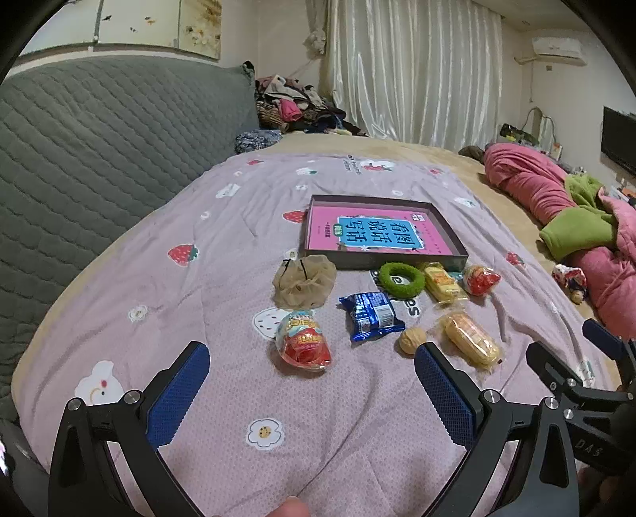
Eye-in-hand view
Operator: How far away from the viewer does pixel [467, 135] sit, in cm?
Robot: approx. 222.2 cm
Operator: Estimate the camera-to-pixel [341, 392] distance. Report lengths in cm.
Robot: approx. 23.1 cm
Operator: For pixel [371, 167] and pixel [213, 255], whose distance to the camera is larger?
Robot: pixel [371, 167]
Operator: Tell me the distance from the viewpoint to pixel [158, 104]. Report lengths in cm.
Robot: approx. 56.1 cm
